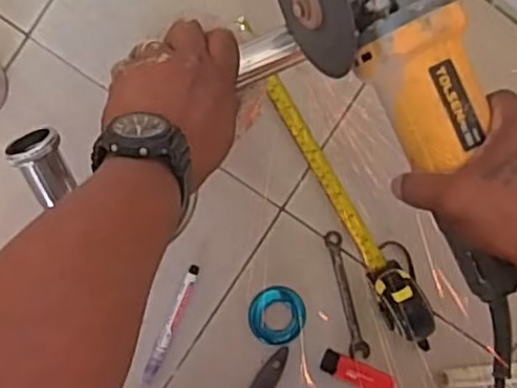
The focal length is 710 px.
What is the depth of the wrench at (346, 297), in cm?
73.0
